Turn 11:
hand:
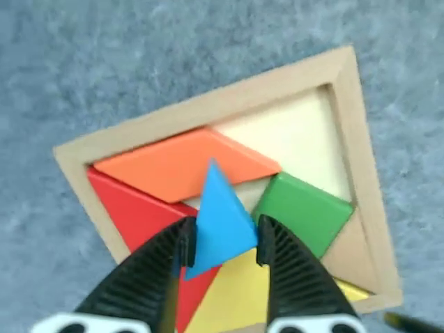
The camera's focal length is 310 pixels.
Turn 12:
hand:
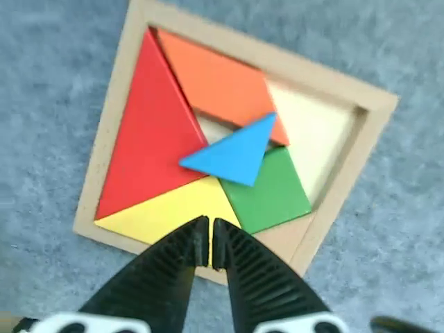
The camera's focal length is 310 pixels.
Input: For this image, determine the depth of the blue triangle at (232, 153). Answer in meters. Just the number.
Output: 0.138
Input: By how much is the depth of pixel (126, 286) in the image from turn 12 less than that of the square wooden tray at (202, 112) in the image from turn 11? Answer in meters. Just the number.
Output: 0.036
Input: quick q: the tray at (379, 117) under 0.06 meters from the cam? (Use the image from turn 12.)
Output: no
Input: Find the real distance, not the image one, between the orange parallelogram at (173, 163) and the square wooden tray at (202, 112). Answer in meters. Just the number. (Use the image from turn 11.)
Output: 0.024
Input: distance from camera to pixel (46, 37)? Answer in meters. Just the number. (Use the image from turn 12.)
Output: 0.141
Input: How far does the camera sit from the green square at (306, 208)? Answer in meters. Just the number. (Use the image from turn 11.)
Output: 0.133
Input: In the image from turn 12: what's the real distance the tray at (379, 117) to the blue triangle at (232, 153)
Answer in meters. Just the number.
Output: 0.066
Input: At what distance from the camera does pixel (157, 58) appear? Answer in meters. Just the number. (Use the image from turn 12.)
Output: 0.132
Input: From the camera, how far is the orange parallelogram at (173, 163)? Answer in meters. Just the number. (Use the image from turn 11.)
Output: 0.129
